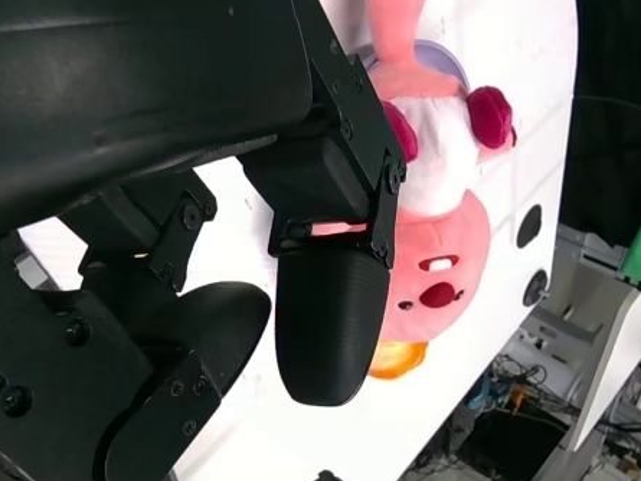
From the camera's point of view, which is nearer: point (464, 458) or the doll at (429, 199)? The doll at (429, 199).
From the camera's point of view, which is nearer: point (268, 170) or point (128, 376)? Point (128, 376).
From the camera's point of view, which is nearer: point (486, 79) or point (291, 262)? Point (291, 262).
